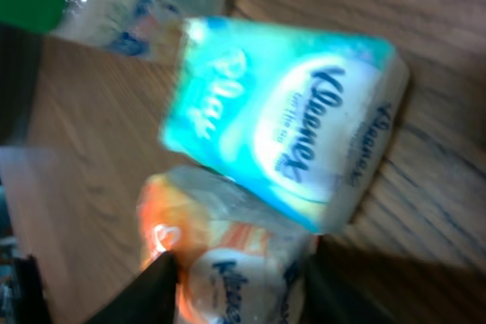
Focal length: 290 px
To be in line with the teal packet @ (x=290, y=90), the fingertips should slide 1.1 cm to the right.
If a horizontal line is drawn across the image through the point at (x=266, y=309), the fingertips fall above it.
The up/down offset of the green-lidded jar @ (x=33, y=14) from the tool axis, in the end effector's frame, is 7.5 cm up.
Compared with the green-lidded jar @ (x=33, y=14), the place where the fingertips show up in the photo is lower.
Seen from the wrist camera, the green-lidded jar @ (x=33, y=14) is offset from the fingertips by 7.0 cm to the left.
